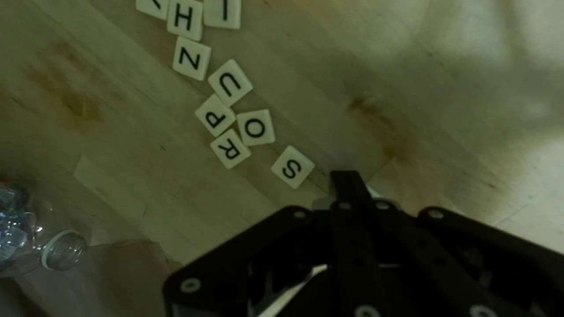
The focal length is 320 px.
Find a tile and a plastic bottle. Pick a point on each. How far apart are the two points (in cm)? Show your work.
Tile: at (230, 82), depth ≈ 17.1 cm
Plastic bottle: at (28, 227), depth ≈ 25.6 cm
Difference in the image plane ≈ 19.8 cm
Depth difference = 25.6 - 17.1 = 8.5 cm
Distance = sqrt(difference in the image plane^2 + depth difference^2) = sqrt(19.8^2 + 8.5^2) = 21.5 cm
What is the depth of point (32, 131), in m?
0.231
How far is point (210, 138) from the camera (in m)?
0.191
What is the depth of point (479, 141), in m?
0.151
